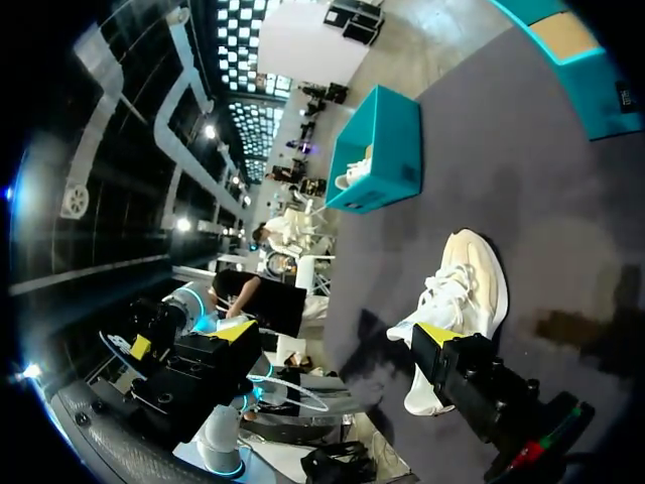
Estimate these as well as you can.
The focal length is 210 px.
Tell me how far into the scene pixel x=361, y=128 sits, measured from the camera. Reply in plain English. Relative to the camera, pixel x=361, y=128 sits at a depth of 2.2 feet.
Tell me how far into the scene pixel x=267, y=97 sits, measured from the camera. Reply in plain English. Relative to the camera, pixel x=267, y=97 sits at a depth of 17.4 feet.
Tell me how far into the scene pixel x=250, y=109 sits, measured from the camera. Reply in plain English. Relative to the camera, pixel x=250, y=109 sits at a depth of 18.4 feet.
